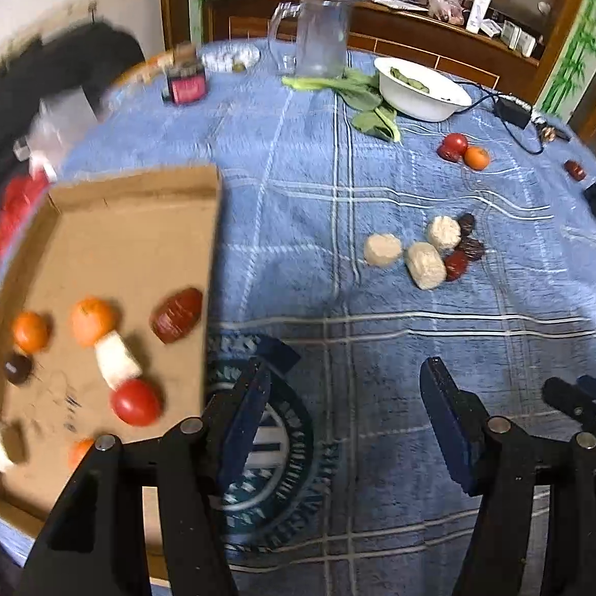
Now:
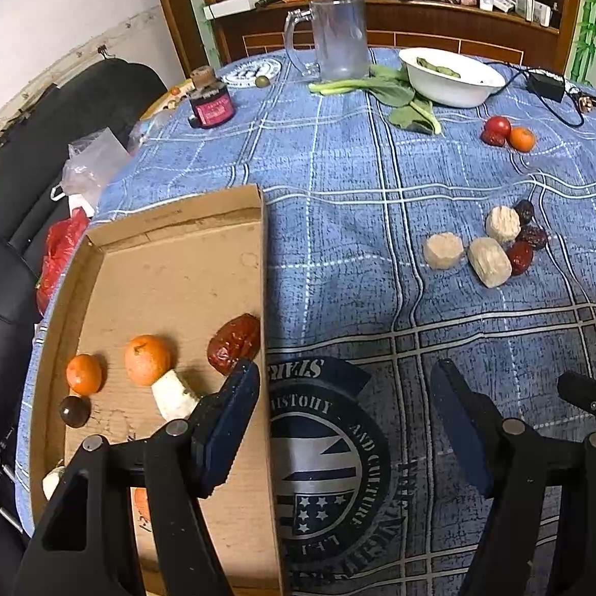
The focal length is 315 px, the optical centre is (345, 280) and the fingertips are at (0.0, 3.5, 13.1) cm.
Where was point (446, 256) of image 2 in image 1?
[384, 255]
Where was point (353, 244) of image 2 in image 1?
[298, 234]
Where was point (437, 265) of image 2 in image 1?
[375, 262]
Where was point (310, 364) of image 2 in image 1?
[245, 340]
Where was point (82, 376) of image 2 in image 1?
[29, 334]
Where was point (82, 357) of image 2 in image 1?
[31, 315]
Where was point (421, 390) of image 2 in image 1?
[347, 376]
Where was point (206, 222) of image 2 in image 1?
[163, 196]
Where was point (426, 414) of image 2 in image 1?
[349, 398]
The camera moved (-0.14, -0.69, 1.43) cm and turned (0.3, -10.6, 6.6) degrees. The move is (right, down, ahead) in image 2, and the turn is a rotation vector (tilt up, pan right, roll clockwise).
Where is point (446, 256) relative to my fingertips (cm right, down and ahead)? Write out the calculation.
In image 1: (384, 255)
Lens distortion: small
Without the rotation = (384, 255) rotated by (-0.3, 10.6, -6.6) degrees = (442, 248)
Parallax in y = 248 - 256 = -8 px, too small to triangulate
Estimated depth: about 22.4 cm
Right of the camera: about 7.5 cm
Down from the camera: about -1.8 cm
From the fingertips = (right, down, depth) - fingertips = (7.5, -1.8, 22.4) - (0.0, 3.5, 13.1) = (7.5, -5.3, 9.3) cm
Between the fingers? no
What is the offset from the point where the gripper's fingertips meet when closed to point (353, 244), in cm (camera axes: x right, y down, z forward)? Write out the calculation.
In image 1: (298, 234)
Lens distortion: small
Without the rotation = (298, 234) rotated by (-0.3, 10.6, -6.6) degrees = (352, 239)
Parallax in y = 239 - 244 = -5 px, too small to triangulate
Estimated depth: about 24.1 cm
Right of the camera = (x - centre x) * depth / focal length = (353 - 345) * 24.1 / 315 = 0.6 cm
Down from the camera = (y - centre y) * depth / focal length = (244 - 280) * 24.1 / 315 = -2.8 cm
From the fingertips = (right, down, depth) - fingertips = (0.6, -2.8, 24.1) - (0.0, 3.5, 13.1) = (0.6, -6.3, 11.0) cm
Between the fingers? no
